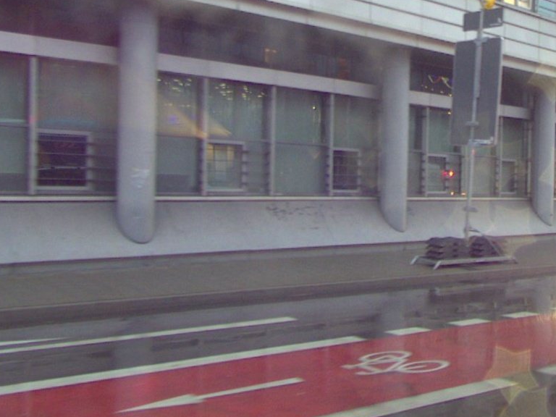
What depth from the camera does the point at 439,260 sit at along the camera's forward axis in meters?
12.9

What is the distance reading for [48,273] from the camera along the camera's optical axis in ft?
36.9

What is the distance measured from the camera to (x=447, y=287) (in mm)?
12873

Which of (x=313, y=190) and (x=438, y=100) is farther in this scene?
(x=438, y=100)

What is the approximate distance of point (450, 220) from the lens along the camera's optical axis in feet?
55.3

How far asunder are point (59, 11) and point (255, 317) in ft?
20.1

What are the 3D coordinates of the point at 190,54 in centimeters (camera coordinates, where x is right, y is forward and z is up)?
(-156, 1340, 270)

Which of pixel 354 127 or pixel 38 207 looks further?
pixel 354 127

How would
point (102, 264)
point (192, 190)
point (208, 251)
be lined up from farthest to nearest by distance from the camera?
point (192, 190) > point (208, 251) > point (102, 264)

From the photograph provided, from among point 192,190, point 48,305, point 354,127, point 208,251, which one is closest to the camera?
point 48,305

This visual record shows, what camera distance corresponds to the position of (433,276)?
12.2m

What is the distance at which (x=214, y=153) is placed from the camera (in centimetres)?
1418

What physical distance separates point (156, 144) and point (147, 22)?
7.19ft

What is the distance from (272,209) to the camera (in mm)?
14210

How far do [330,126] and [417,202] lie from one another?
9.67 ft

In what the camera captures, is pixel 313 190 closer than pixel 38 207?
No

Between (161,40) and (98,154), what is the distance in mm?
2281

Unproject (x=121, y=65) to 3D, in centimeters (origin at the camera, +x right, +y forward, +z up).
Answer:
(-254, 1230, 228)

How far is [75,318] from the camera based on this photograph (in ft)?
29.5

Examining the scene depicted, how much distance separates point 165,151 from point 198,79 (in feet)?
4.93

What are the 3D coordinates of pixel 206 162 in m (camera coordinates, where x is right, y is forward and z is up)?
(-1.29, 13.71, 0.83)

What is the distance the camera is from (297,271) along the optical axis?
11836 millimetres

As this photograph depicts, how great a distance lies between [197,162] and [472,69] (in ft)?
18.3
